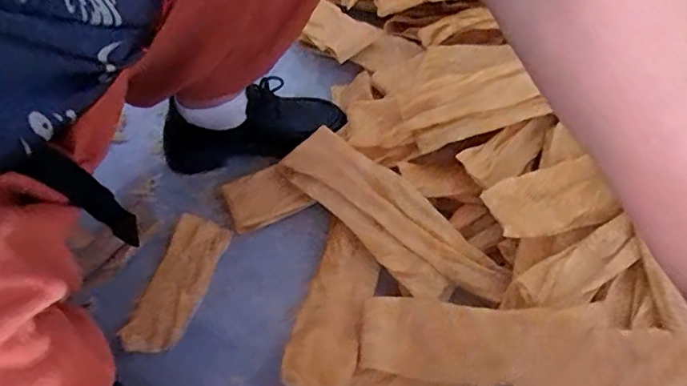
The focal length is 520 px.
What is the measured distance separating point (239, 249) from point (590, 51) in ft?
1.676

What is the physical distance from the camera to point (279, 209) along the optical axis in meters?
0.659

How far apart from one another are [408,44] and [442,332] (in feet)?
1.486

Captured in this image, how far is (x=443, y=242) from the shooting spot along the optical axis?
600mm

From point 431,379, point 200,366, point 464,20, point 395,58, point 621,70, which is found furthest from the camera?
point 395,58

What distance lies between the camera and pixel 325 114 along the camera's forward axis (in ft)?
2.344

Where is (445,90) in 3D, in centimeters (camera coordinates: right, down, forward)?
(13.0, -13.1, 66.2)

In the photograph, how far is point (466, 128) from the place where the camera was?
0.637 m

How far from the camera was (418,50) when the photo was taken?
78.7 centimetres

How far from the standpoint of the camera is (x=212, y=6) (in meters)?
0.496

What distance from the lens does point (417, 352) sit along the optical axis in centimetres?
53.8

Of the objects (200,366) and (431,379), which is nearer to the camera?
(431,379)

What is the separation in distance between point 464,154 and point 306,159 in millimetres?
198

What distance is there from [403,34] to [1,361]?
718mm

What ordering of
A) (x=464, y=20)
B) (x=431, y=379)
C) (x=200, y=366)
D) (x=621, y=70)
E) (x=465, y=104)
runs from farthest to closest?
(x=464, y=20) > (x=465, y=104) > (x=200, y=366) > (x=431, y=379) > (x=621, y=70)

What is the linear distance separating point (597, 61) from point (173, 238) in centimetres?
53.9

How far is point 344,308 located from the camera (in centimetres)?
57.6

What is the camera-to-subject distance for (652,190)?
24.2 cm

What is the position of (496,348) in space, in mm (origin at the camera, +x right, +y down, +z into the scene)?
(149, 151, 505)

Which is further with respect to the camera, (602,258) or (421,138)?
(421,138)

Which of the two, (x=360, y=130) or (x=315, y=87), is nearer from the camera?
(x=360, y=130)

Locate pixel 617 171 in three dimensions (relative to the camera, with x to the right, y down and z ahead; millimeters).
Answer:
(133, -10, 252)

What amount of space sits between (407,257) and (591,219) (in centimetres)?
20.0
